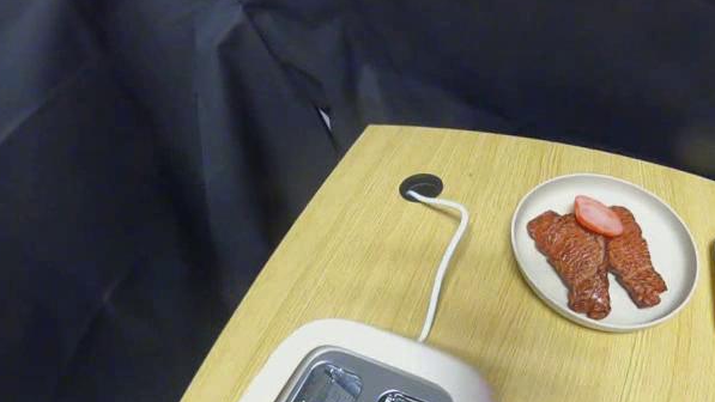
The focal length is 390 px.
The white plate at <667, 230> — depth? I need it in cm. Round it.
It's about 34 centimeters away.
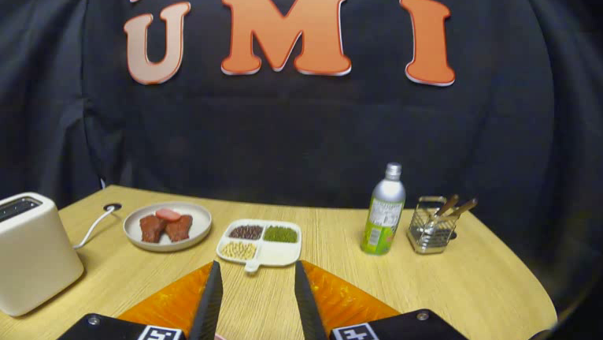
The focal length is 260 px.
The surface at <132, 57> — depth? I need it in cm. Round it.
It's about 70 centimeters away.
